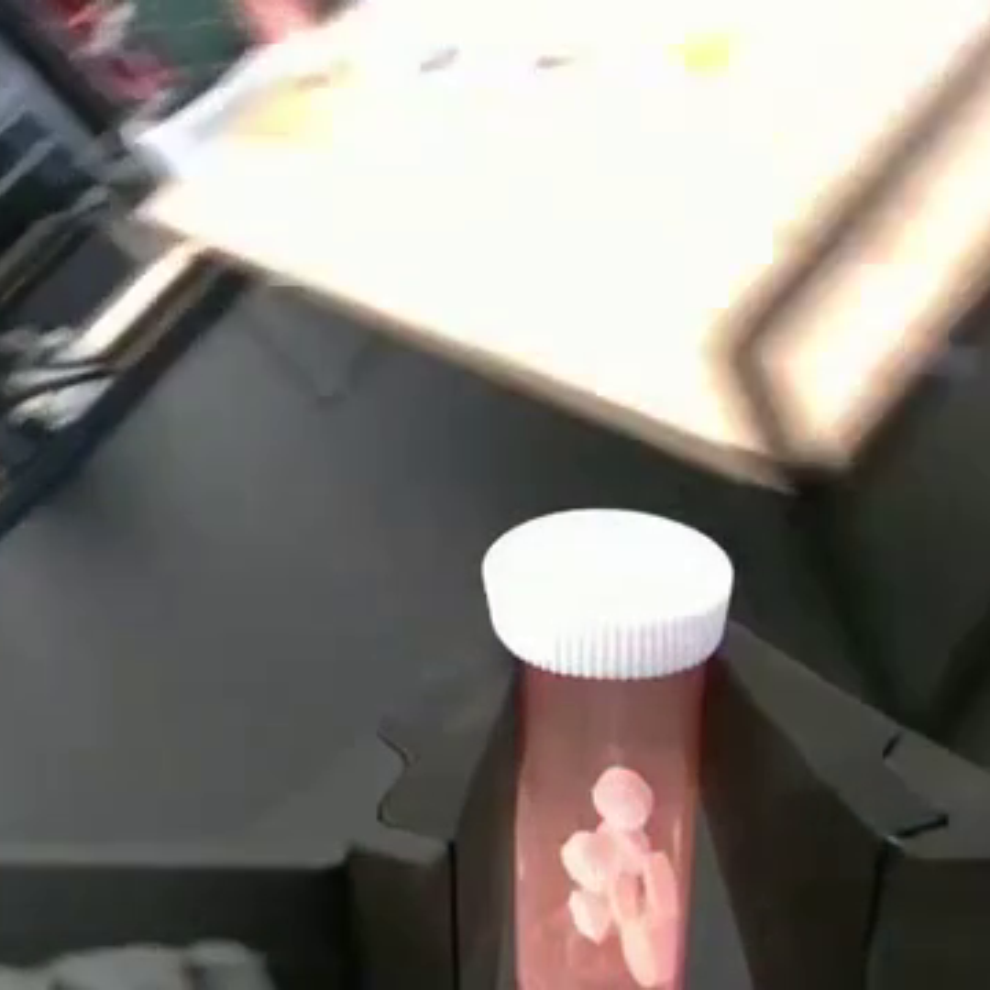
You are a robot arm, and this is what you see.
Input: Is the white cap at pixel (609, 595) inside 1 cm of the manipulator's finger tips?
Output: no
